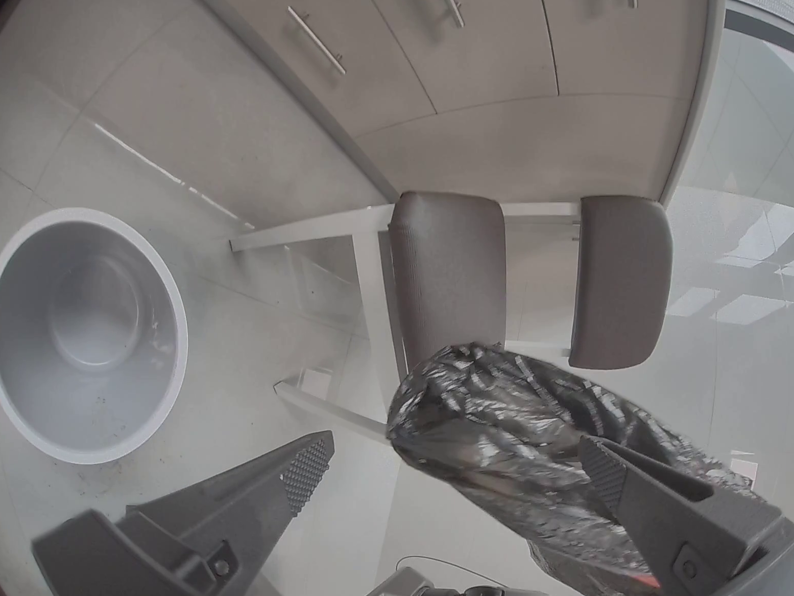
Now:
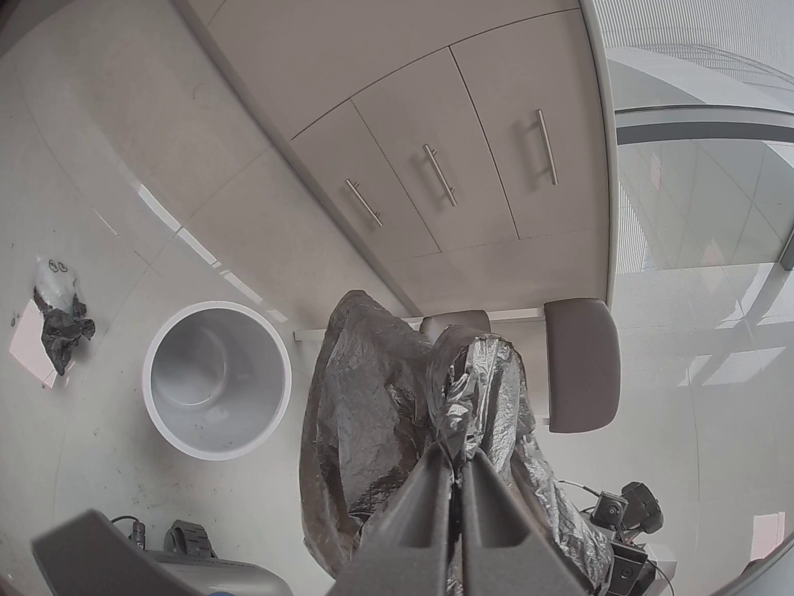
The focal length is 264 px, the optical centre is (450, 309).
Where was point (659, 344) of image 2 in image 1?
[687, 271]
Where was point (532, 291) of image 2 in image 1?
[567, 180]
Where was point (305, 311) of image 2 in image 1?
[244, 209]
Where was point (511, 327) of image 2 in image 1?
[529, 229]
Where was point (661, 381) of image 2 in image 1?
[685, 313]
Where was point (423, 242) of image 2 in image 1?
[410, 97]
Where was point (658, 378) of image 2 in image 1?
[682, 309]
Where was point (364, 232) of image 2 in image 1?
[323, 92]
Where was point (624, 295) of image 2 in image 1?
hidden
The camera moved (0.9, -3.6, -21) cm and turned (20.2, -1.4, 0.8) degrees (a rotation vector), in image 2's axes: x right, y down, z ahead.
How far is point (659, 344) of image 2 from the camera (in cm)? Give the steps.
In image 1: (687, 271)
Lens distortion: too large to triangulate
Estimated depth ≈ 105.2 cm
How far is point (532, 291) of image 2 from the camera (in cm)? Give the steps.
In image 1: (567, 180)
Lens distortion: too large to triangulate
Estimated depth ≈ 79.5 cm
